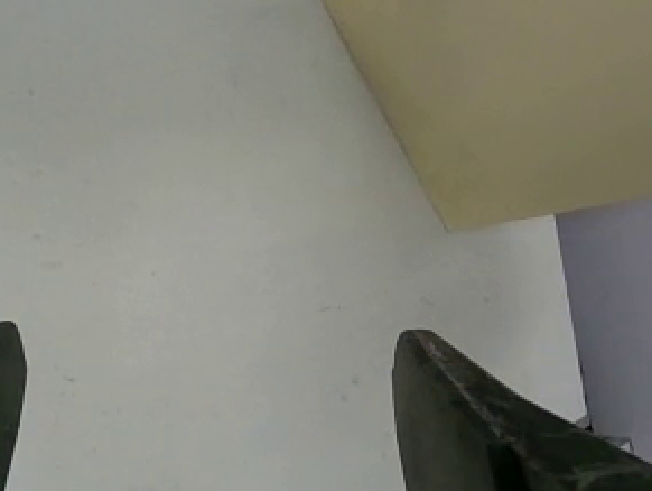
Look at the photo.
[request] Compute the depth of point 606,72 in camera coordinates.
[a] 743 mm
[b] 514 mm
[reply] b
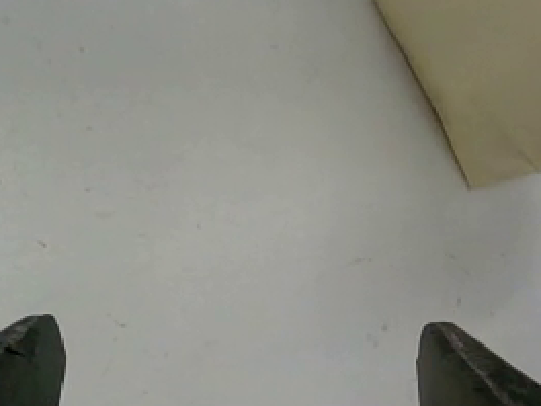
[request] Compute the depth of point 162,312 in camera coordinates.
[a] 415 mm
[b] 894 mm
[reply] a
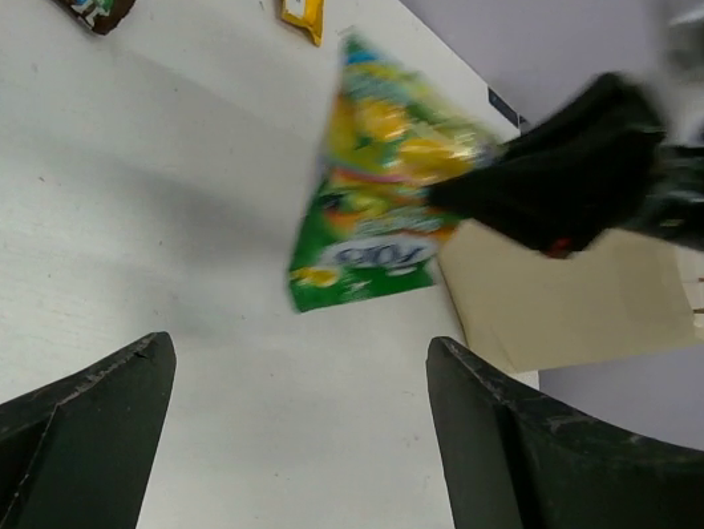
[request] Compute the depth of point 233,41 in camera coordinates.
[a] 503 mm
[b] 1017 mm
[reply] a
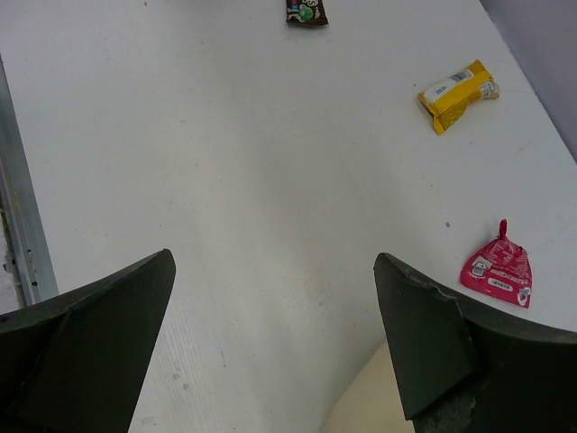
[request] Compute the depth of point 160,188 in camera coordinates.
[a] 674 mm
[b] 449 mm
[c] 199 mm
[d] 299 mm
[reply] b
